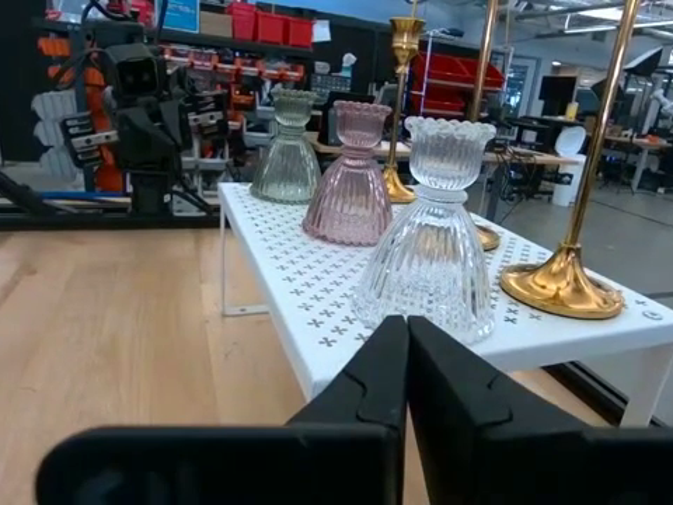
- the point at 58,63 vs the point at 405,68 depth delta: 2101 mm
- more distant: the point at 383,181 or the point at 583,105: the point at 583,105
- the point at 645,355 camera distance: 263 mm
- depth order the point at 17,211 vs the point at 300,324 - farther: the point at 17,211
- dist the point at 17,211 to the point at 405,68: 612 mm
